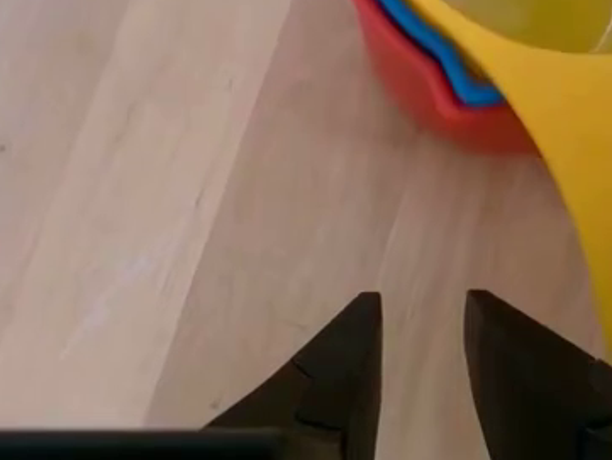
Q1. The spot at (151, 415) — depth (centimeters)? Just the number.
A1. 15.1

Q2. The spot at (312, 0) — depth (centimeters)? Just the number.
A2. 15.9

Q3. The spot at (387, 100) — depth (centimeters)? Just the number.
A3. 15.1

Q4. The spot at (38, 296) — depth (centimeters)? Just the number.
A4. 16.1

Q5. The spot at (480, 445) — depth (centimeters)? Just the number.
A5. 13.4

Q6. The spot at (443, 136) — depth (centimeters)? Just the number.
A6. 14.6

